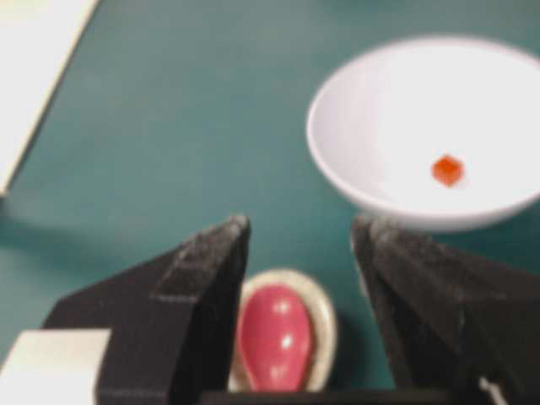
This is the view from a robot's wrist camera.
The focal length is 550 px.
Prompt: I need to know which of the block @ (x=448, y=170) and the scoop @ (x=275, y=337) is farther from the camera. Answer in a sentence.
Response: The farther one is the block.

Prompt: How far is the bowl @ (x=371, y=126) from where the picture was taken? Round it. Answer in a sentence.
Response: The camera is 0.40 metres from the bowl @ (x=371, y=126).

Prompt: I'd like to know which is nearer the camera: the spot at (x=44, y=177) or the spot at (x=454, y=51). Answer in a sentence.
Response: Pretty sure it's the spot at (x=454, y=51).

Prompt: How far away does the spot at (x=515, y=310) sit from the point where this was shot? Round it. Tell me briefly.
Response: 0.08 metres, roughly.

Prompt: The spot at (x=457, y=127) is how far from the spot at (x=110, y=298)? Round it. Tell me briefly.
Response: ~0.35 metres

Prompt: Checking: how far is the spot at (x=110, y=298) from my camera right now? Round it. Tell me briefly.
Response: Roughly 0.09 metres from the viewpoint.

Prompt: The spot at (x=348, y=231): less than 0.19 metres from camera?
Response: no

